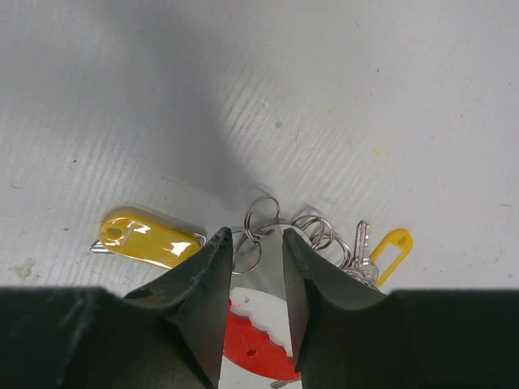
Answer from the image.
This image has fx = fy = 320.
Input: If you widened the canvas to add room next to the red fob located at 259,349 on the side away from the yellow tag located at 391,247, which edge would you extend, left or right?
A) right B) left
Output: B
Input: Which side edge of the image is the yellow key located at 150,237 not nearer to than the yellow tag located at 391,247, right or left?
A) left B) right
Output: B
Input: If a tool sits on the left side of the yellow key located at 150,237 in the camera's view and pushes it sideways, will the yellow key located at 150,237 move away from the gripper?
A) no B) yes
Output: A
